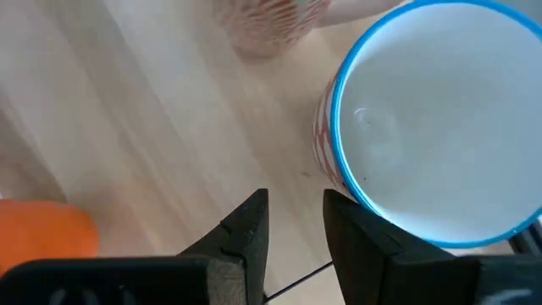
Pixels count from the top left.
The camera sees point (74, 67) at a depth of 231 mm.
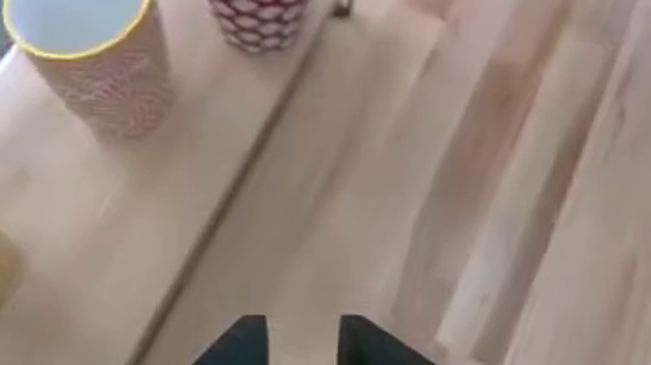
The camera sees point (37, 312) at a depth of 363 mm.
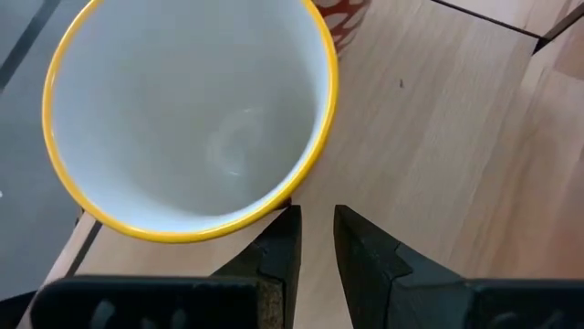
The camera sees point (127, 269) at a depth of 175 mm.
